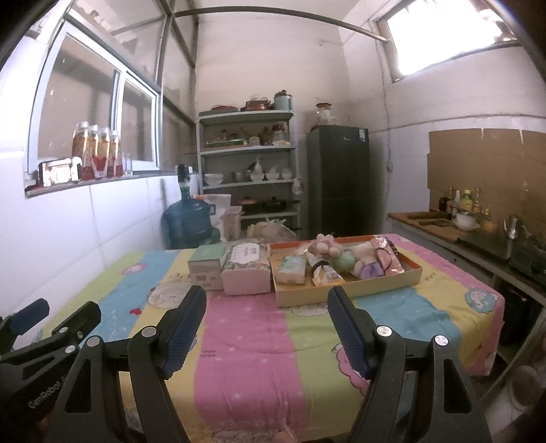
camera depth of the pink tissue pack at pixel <246, 276>: 36 centimeters
the spot at <249, 286> distance from viewpoint: 37 centimeters
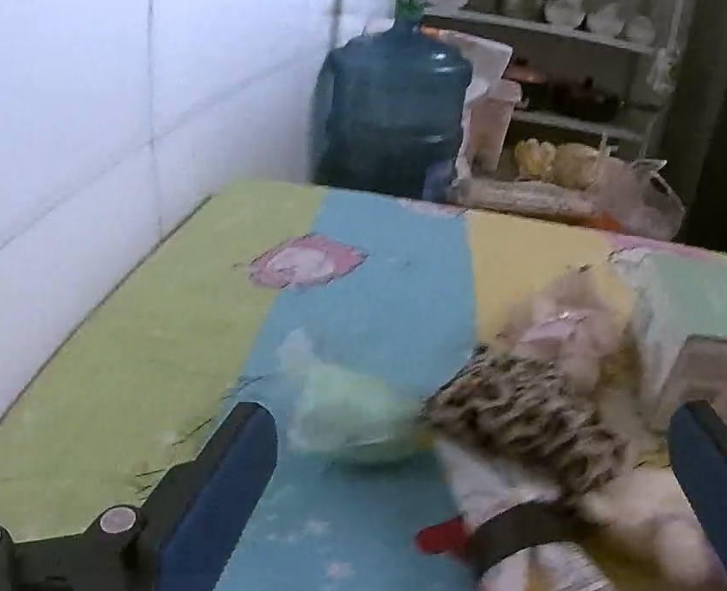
camera depth of the spot at <666, 142>: 192 centimeters
the spot at <382, 256> distance from viewpoint: 40 centimeters
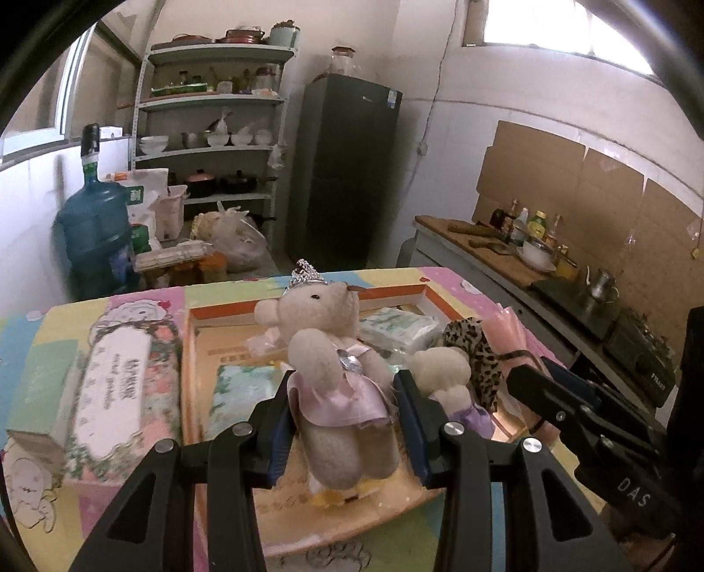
camera depth of the spot at <452, 86>: 124 centimeters
the cream teddy bear at pixel <335, 352> distance from viewpoint: 11 centimeters
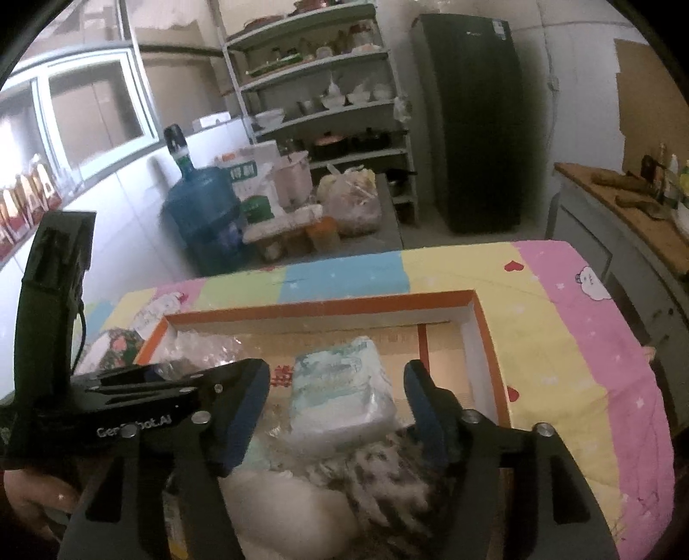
camera depth of the colourful tablecloth at pixel <560, 328>: 16 centimeters
the spot at <331, 110> distance from viewpoint: 138 centimeters
